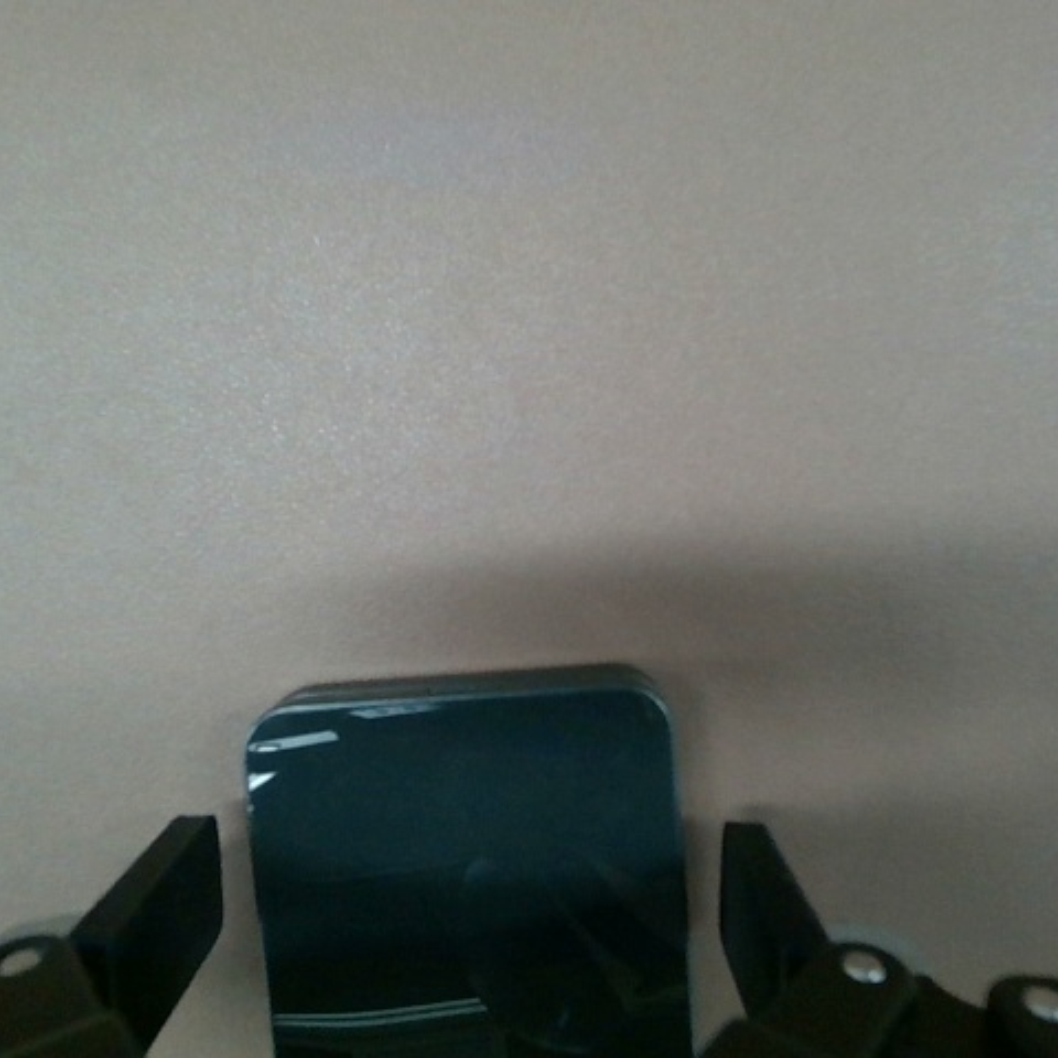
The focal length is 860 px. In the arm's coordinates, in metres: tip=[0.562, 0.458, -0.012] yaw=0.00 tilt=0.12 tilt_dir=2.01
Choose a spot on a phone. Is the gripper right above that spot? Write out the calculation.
Phone: pixel (461, 869)
Spot straight below the gripper: (478, 842)
Offset right in the image ≈ 0.000 m
Offset up in the image ≈ 0.004 m
Image right, in the arm's axes = (cos(yaw), sin(yaw)) = (cos(0.00), sin(0.00)) = (1.000, 0.000)
Image up, in the arm's axes = (-sin(yaw), cos(yaw)) = (0.000, 1.000)
Move = offset right * image right + offset up * image up = 0.000 * (1.000, 0.000) + 0.004 * (0.000, 1.000) = (0.000, 0.004) m
Goal = tip + move = (0.562, 0.458) + (0.000, 0.004) = (0.562, 0.462) m
Distance to move = sqrt(0.000^2 + 0.004^2) = 0.004 m
Lined up (within 0.02 m)? 0.004 < 0.02, so yes
